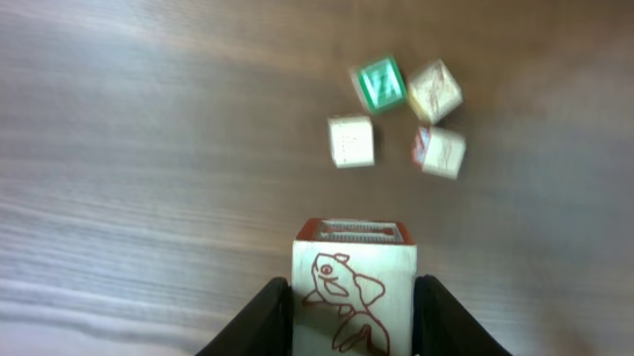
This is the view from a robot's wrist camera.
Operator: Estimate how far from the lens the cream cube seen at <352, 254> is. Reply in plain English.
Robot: Somewhere near 87mm.
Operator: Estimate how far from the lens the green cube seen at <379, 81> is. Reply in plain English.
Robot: Somewhere near 272mm.
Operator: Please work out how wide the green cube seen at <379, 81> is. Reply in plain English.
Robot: 31mm
